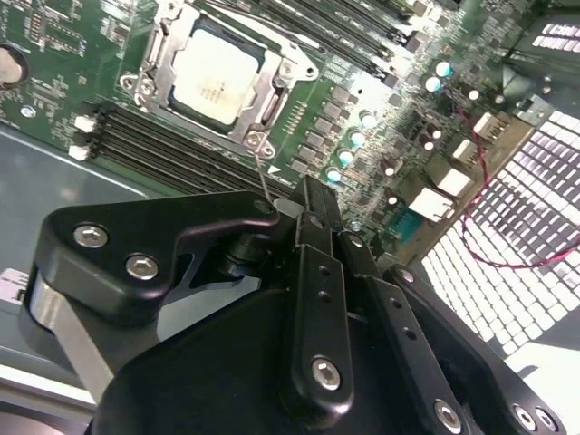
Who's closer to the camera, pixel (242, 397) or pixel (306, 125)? Pixel (242, 397).
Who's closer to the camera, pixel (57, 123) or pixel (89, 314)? Pixel (89, 314).
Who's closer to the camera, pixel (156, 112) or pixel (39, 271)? Pixel (39, 271).
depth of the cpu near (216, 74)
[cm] 20.7 cm.
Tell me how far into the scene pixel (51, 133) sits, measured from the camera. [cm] 23.6 cm.
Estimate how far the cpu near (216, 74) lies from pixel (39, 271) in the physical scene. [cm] 16.6 cm.
